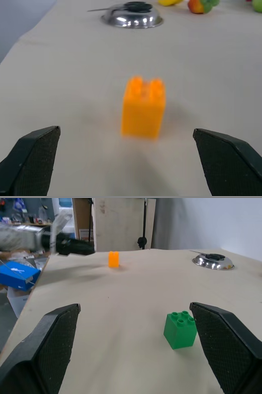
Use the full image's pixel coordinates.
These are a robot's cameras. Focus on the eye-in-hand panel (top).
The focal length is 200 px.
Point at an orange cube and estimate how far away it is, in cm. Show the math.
Pixel: (143, 107)
Endpoints: (139, 137), (146, 81)
Size in pixels = √((146 - 139)² + (137 - 81)²) = 56 px
Real size ≈ 4.9 cm
Distance from the camera = focal length × real size / size in pixels = 200 × 4.9 / 56 = 17.5 cm
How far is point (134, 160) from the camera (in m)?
0.155
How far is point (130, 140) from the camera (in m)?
0.170
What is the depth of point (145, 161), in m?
0.154
